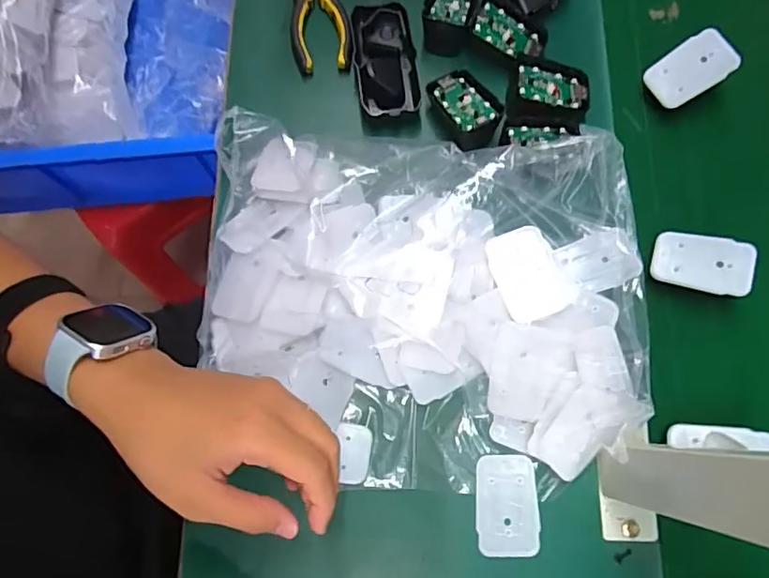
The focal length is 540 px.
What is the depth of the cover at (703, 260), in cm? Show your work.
Endpoints: (652, 254), (755, 271)
Physical size ~ 8.0 cm
Size in pixels = sqrt((755 - 652)**2 + (271 - 254)**2) = 104 px
Distance = focal length * physical size / size in pixels = 540 * 8.0 / 104 = 41.5 cm
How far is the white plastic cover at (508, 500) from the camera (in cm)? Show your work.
Endpoints: (508, 454), (508, 558)
Physical size ~ 7.6 cm
Size in pixels = 558 - 454 = 104 px
Distance = focal length * physical size / size in pixels = 540 * 7.6 / 104 = 39.5 cm
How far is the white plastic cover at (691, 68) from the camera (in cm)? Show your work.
Endpoints: (654, 96), (728, 42)
Physical size ~ 7.9 cm
Size in pixels = sqrt((728 - 654)**2 + (96 - 42)**2) = 92 px
Distance = focal length * physical size / size in pixels = 540 * 7.9 / 92 = 46.4 cm
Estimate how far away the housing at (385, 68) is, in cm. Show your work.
Endpoints: (379, 5), (392, 119)
Physical size ~ 10.0 cm
Size in pixels = sqrt((392 - 379)**2 + (119 - 5)**2) = 115 px
Distance = focal length * physical size / size in pixels = 540 * 10.0 / 115 = 47.0 cm
